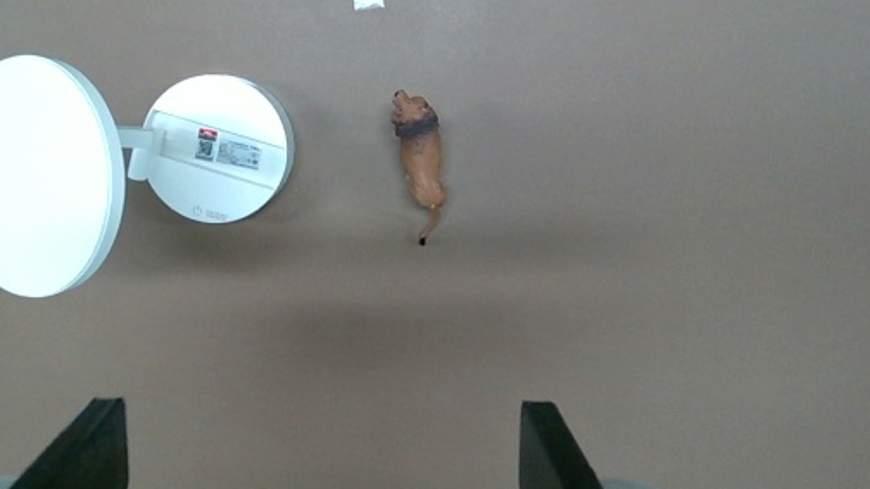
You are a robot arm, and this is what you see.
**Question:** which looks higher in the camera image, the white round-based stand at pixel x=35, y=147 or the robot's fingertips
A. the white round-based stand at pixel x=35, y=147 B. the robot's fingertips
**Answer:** A

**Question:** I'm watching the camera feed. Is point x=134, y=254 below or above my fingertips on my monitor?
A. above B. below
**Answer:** A

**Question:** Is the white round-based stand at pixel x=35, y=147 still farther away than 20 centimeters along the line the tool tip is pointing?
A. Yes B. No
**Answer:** B

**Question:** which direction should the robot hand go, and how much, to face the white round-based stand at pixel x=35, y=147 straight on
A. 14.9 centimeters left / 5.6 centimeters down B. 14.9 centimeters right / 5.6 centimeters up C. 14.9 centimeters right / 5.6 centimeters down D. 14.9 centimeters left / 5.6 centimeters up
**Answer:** D

